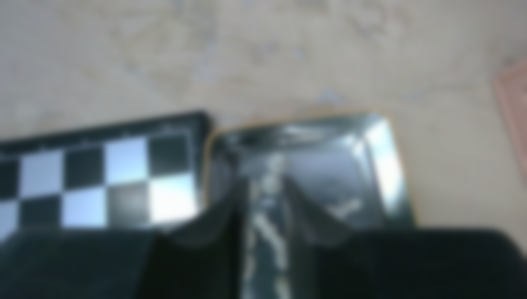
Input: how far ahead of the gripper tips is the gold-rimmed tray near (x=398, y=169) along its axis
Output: 0.4 inches
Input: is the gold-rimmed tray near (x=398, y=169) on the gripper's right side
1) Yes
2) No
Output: 1
